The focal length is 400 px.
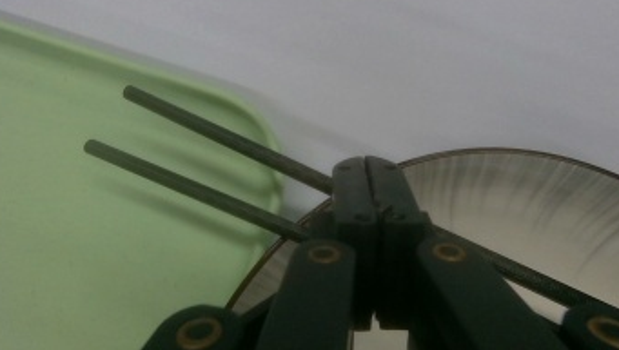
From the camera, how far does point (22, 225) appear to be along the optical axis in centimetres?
14.0

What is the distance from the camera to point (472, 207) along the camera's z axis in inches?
5.13

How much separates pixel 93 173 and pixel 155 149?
0.02 m

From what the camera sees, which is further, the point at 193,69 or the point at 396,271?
the point at 193,69

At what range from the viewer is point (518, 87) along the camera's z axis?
14.7 centimetres

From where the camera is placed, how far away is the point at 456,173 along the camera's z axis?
122mm

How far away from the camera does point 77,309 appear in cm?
13.4

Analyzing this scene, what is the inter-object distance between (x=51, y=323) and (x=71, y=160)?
0.06m

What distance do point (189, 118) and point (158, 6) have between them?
53 millimetres

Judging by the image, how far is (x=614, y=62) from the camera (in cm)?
14.8

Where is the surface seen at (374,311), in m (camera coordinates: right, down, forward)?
(0.013, 0.027, 0.079)

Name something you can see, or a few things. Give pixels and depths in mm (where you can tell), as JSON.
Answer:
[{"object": "plate", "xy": [579, 216]}, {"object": "chopsticks", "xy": [218, 135], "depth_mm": 142}]

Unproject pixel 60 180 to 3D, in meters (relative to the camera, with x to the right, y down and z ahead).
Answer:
(-0.088, 0.002, 0.143)

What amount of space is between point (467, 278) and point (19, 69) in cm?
17.1

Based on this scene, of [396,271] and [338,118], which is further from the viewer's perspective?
[338,118]

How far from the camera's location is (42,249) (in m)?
0.14

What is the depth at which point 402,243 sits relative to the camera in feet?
0.24
